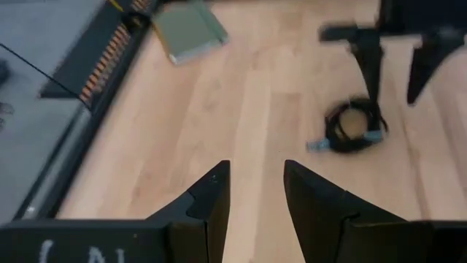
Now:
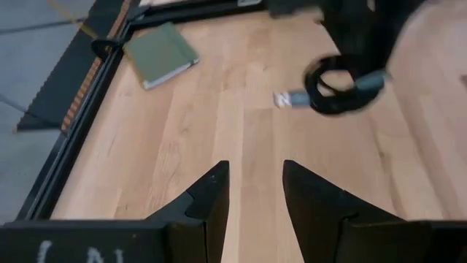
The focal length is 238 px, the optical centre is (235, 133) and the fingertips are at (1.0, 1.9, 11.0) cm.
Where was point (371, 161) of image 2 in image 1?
[399, 156]
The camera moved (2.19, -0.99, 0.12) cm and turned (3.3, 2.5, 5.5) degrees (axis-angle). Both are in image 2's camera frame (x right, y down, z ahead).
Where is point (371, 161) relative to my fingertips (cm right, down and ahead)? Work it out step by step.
In image 1: (399, 156)
Lens distortion: small
Corrected for the turn = (399, 156) rotated by (-3.3, -2.5, -5.5) degrees = (387, 154)
Shift in x = 387 - 371 = 16 px
Pixels from centre = 387 - 235 = 152 px
Depth = (focal length * move right - pixels from centre * move ahead) / shift = (238 * 2.19 - 152 * 0.12) / 16 = (521.22 - 18.24) / 16 = 502.98 / 16 = 31.4 cm
Right of the camera ≈ 18.2 cm
Down from the camera ≈ 3.8 cm
From the fingertips = (right, down, depth) - fingertips = (18.2, 3.8, 31.4) - (1.0, 1.9, 11.0) = (17.2, 1.9, 20.4) cm
Would closing now pinch that exact spot? no
